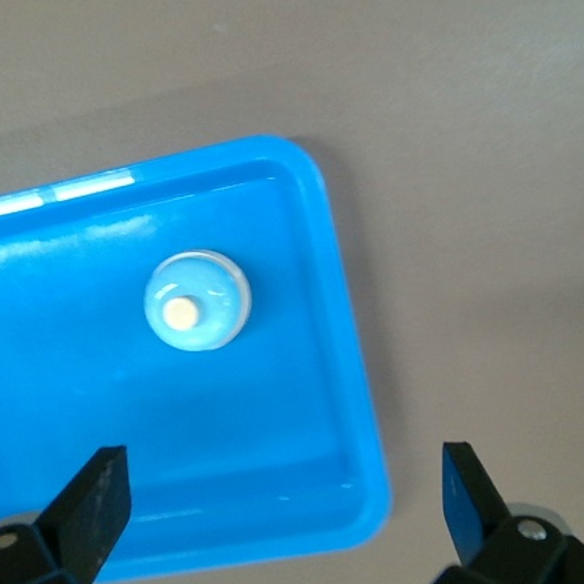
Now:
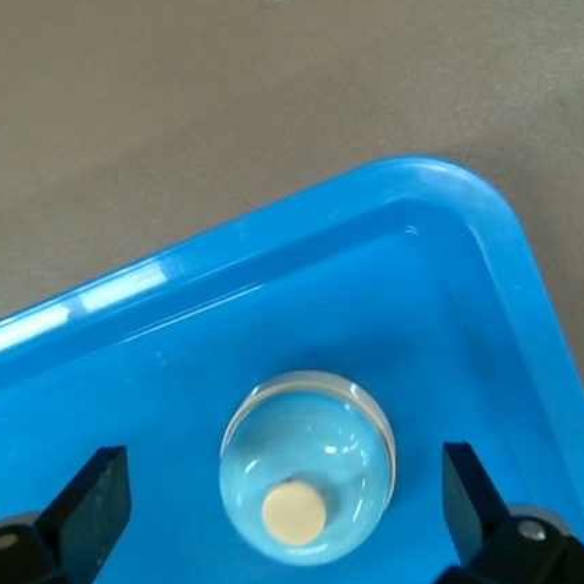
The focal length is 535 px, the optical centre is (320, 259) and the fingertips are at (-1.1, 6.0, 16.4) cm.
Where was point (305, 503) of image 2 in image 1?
[186, 310]
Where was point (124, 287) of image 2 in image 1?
[108, 182]
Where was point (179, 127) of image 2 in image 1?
[153, 94]
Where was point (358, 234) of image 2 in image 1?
[243, 176]
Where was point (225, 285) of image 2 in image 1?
[166, 192]
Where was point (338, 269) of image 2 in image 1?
[233, 194]
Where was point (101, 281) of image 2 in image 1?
[94, 176]
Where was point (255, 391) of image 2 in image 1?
[176, 254]
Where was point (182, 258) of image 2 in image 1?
[143, 171]
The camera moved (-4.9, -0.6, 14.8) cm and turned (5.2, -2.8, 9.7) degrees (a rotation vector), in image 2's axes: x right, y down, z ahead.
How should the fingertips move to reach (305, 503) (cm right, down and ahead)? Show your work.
In image 1: (186, 310)
Lens distortion: small
Without the rotation = (186, 310) rotated by (-5.2, 2.8, -9.7) degrees = (226, 378)
Disparity in y = 378 - 503 = -125 px
Pixels from centre = 378 - 259 = 119 px
Depth = (focal length * move down - pixels from centre * move ahead) / disparity = (535 * (-0.6) - 119 * 14.8) / (-125) = (-321 - 1761.2) / (-125) = -2082.2 / (-125) = 16.7 cm
Right of the camera = (x - centre x) * depth / focal length = (305 - 320) * 16.7 / 535 = -0.5 cm
Down from the camera = (y - centre y) * depth / focal length = (503 - 259) * 16.7 / 535 = 7.6 cm
Offset = (right, down, depth) - fingertips = (-0.5, 7.6, 16.7) - (-1.1, 6.0, 16.4) = (0.6, 1.6, 0.3) cm
Between the fingers? maybe
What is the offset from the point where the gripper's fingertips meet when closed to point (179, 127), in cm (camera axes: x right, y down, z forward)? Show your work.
In image 1: (153, 94)
Lens distortion: small
Without the rotation = (153, 94) rotated by (-5.2, 2.8, -9.7) degrees = (164, 175)
Disparity in y = 175 - 127 = 48 px
Pixels from centre = 175 - 259 = -84 px
Depth = (focal length * move down - pixels from centre * move ahead) / disparity = (535 * (-0.6) - (-84) * 14.8) / 48 = (-321 - (-1243.2)) / 48 = 922.2 / 48 = 19.2 cm
Right of the camera = (x - centre x) * depth / focal length = (179 - 320) * 19.2 / 535 = -5.1 cm
Down from the camera = (y - centre y) * depth / focal length = (127 - 259) * 19.2 / 535 = -4.7 cm
Offset = (right, down, depth) - fingertips = (-5.1, -4.7, 19.2) - (-1.1, 6.0, 16.4) = (-4.0, -10.7, 2.8) cm
Between the fingers? no
